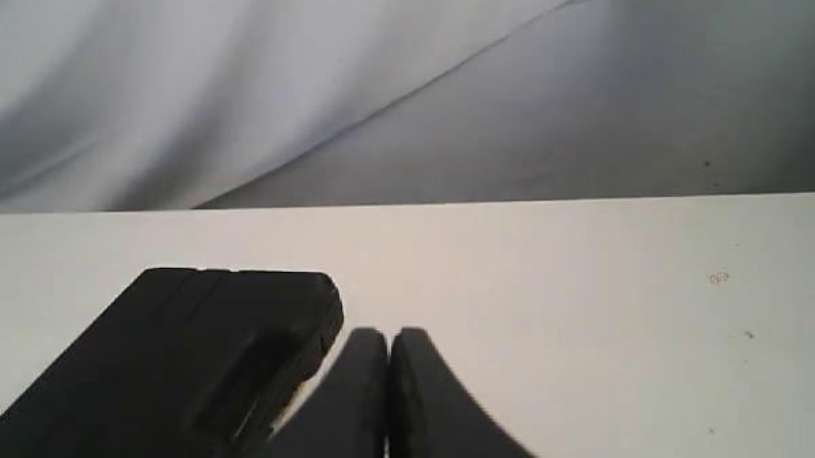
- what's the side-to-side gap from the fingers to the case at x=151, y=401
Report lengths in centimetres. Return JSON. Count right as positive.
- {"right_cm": -17.0}
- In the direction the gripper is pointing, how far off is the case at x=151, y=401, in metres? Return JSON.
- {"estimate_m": 0.334}
